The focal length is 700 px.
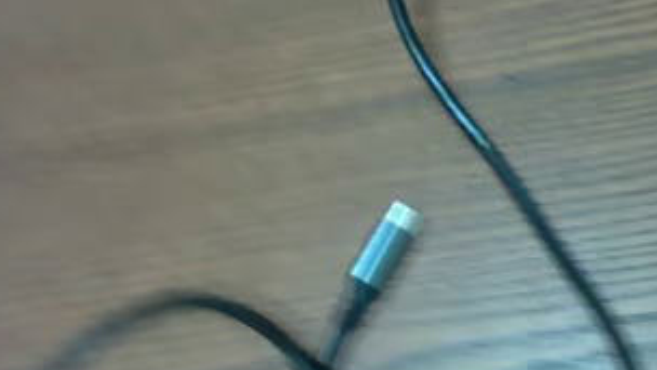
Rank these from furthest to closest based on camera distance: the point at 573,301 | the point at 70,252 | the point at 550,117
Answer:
the point at 70,252, the point at 550,117, the point at 573,301

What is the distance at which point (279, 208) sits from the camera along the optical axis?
246mm

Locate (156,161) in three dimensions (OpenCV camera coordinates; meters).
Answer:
(-0.062, -0.008, 0.276)

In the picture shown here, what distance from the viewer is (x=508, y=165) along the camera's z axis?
217 mm

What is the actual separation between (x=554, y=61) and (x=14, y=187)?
8.41 inches

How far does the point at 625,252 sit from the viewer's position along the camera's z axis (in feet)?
0.629

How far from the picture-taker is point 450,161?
0.227 meters

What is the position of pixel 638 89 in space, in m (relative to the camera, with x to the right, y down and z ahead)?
(0.098, -0.030, 0.210)

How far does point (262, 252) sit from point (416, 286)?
5.6 centimetres

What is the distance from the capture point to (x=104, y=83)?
11.96 inches

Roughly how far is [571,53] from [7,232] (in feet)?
0.724

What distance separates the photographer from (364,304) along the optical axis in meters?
0.217

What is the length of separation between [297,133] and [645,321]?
135mm

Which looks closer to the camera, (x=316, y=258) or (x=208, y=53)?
(x=316, y=258)

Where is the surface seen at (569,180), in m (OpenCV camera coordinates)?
(0.074, -0.002, 0.208)

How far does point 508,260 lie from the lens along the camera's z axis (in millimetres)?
206

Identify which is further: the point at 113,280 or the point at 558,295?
the point at 113,280

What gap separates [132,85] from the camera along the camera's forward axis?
297 millimetres

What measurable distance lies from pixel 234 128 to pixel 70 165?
7.1 cm

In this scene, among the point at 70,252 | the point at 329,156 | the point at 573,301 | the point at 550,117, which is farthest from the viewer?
the point at 70,252

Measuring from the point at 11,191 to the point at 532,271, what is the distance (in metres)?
0.208

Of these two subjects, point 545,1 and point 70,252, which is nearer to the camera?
point 545,1

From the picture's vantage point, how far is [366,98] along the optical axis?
250mm
